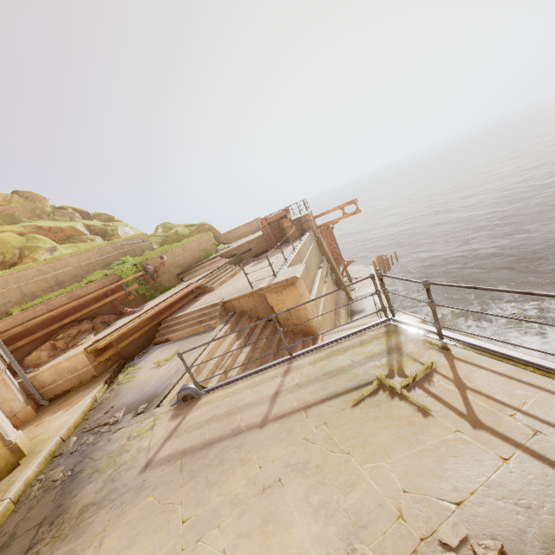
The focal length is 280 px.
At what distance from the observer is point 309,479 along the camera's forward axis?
121 inches

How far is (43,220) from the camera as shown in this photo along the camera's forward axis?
21781 mm

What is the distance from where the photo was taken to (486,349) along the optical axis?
12.2ft

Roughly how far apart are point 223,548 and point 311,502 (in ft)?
3.21

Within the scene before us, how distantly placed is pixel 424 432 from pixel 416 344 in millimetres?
1660

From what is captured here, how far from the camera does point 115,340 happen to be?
938 centimetres

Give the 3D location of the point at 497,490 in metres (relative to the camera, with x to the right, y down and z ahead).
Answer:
(1.83, 1.77, 2.31)

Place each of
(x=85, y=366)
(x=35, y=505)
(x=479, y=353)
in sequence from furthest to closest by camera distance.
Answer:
(x=85, y=366), (x=35, y=505), (x=479, y=353)

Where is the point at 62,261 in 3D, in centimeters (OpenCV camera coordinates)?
(-981, -73, 1263)

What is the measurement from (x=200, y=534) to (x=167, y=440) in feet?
6.83

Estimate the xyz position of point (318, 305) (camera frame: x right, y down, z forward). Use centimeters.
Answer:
(196, 134, 1322)

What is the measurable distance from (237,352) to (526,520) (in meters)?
6.91

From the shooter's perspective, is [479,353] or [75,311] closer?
[479,353]

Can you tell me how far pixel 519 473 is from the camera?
7.72 ft

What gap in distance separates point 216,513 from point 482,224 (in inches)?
1491

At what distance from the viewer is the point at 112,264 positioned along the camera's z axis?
14.4m

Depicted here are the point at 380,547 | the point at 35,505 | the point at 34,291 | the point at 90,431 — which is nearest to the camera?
the point at 380,547

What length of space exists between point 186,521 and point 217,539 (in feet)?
1.84

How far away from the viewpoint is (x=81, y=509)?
4.08m

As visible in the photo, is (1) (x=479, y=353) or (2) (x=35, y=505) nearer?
(1) (x=479, y=353)

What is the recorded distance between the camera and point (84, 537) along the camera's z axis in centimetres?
359

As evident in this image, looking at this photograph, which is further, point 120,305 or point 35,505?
point 120,305

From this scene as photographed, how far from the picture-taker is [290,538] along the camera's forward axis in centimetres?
260
